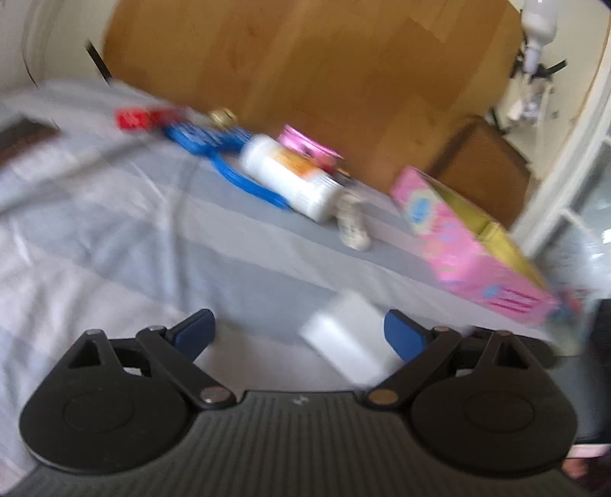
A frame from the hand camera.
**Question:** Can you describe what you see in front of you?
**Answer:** I see a pale striped cloth with a small white and blue object lying close to my black gripper. Further back there's a loose row of small items, including a white cylinder with an orange label and things in red, blue and pink, with an open pink box off to the right. A large brown panel stands behind them, and much of the view is blurry.

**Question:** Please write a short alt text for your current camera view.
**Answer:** A black robot gripper over a striped cloth scattered with small colourful items, with a pink box at the right.

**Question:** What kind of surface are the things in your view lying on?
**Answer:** They're lying on a slightly rumpled cloth with broad grey and whitish stripes.

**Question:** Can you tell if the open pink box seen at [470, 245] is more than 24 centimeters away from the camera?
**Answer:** yes

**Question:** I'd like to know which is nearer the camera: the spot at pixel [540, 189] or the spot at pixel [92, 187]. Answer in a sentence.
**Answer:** In this photo, of the spot at pixel [540, 189] and the spot at pixel [92, 187], the one closer to the camera is the spot at pixel [92, 187].

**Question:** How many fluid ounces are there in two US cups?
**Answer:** Two US cups hold 16 US fluid ounces.

